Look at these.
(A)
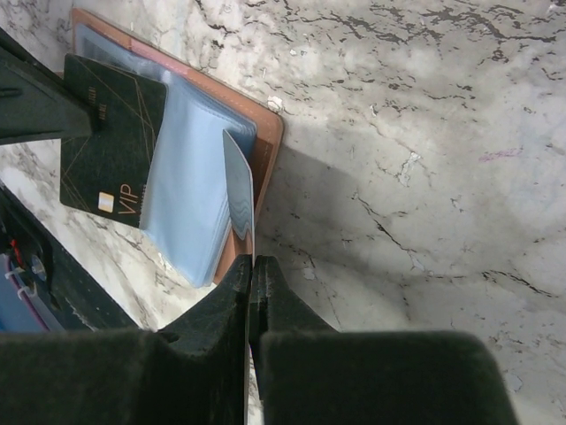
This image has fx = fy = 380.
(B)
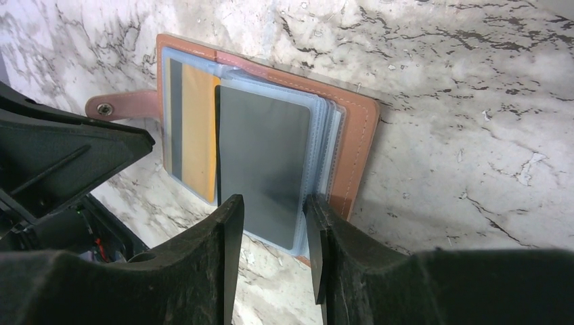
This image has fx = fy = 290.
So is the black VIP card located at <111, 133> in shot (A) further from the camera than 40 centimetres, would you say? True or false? False
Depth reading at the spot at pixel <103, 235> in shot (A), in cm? 29.4 centimetres.
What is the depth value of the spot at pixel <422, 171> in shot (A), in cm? I'd say 12.6 centimetres.
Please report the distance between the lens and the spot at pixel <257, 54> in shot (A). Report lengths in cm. The depth is 15.1 centimetres.
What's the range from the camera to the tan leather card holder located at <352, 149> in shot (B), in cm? About 13.2 centimetres from the camera.
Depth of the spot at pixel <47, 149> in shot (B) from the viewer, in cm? Depth: 17.9 centimetres.
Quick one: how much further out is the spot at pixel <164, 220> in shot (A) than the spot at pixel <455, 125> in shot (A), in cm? 9.3 centimetres farther.
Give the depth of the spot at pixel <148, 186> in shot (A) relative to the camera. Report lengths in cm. I'd estimate 20.8 centimetres.
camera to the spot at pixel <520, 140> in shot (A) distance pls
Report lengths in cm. Around 10.6 centimetres.
